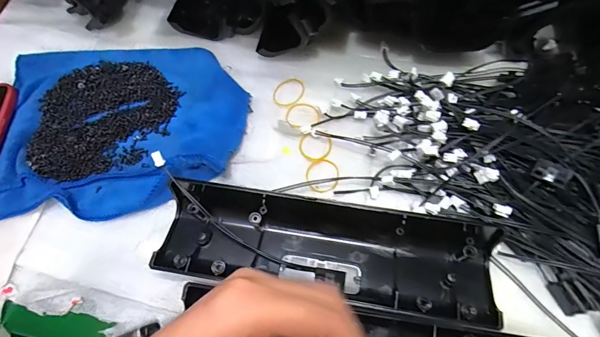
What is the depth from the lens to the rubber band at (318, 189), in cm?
30.0
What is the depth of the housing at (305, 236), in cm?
26.6
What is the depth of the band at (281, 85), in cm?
33.2
